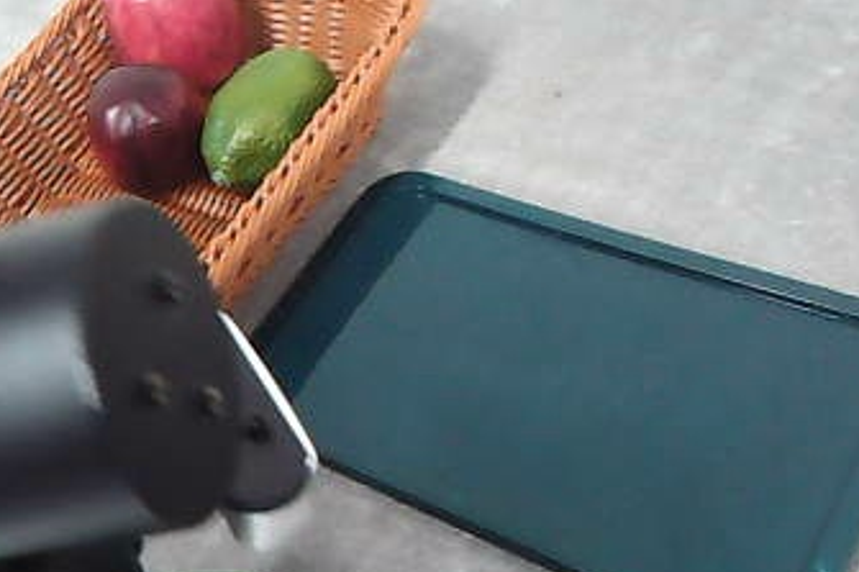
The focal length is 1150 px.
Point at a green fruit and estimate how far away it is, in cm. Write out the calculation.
Position in the image: (265, 111)
Opposite edges: (211, 177), (305, 49)
Apparent span = sqrt((305 - 211)^2 + (177 - 49)^2) = 159 px
True span: about 7.7 cm
Distance = focal length * true span / apparent span = 1150 * 7.7 / 159 = 55.7 cm
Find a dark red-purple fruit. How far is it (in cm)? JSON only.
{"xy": [144, 121], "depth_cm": 55.4}
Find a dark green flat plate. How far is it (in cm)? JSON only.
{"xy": [606, 409], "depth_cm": 47.5}
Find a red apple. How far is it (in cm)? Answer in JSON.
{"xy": [175, 3], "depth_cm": 57.8}
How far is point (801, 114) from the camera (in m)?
0.54
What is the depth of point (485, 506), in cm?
46.2
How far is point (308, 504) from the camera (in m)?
0.49
